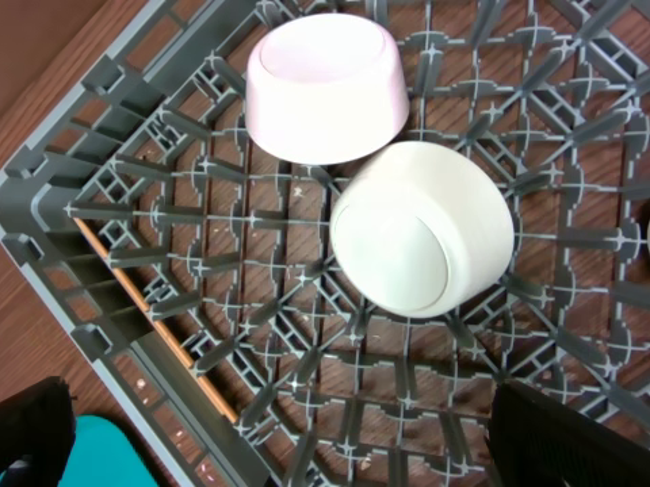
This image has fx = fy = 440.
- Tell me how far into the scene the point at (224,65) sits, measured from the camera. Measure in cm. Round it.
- ~32 centimeters
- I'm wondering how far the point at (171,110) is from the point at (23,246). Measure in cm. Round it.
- ~16 centimeters
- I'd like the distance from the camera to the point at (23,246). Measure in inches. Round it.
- ~13 inches
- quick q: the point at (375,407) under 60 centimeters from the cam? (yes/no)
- Yes
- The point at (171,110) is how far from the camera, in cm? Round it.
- ~36 centimeters
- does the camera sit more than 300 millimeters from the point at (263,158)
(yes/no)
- Yes
